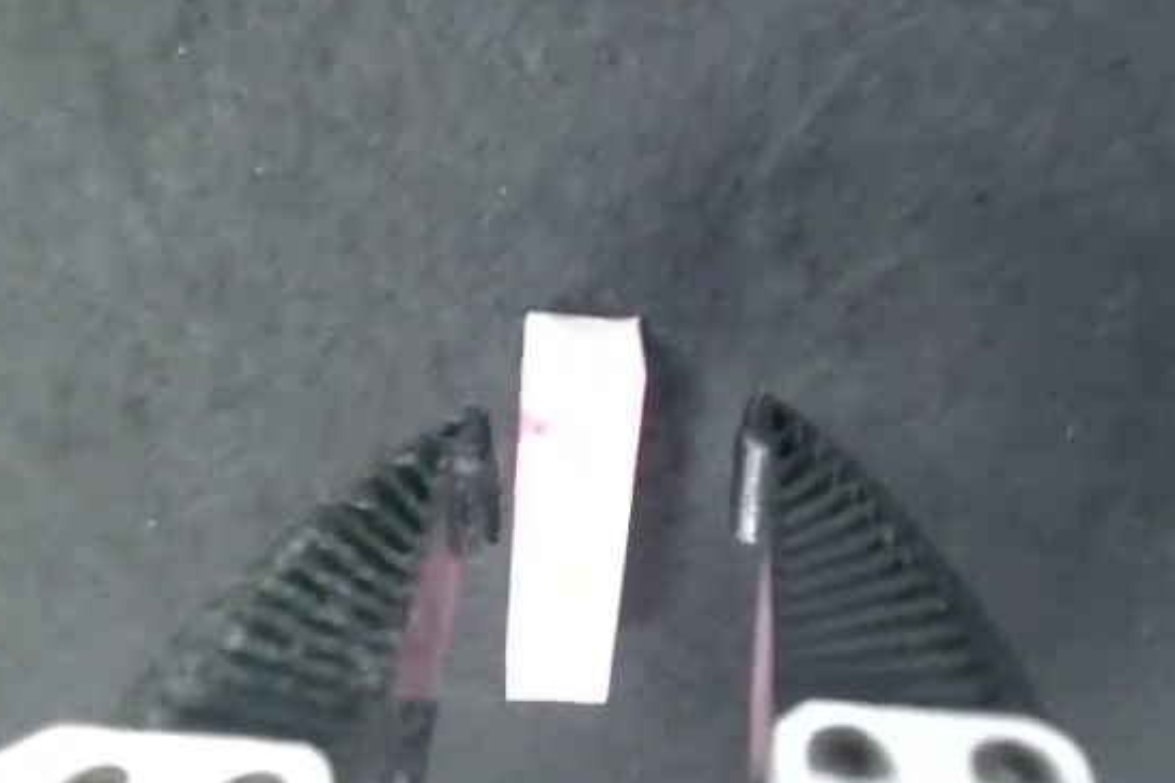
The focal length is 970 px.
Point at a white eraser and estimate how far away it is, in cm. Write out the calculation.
Location: (571, 506)
Opposite edges: (515, 505), (629, 512)
Apparent size = sqrt((629 - 515)^2 + (512 - 505)^2) = 114 px
True size ≈ 1.5 cm
Depth = focal length * true size / apparent size = 970 * 1.5 / 114 = 12.8 cm
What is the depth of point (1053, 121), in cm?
13.2
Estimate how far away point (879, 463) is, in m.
0.152
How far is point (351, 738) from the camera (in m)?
0.081
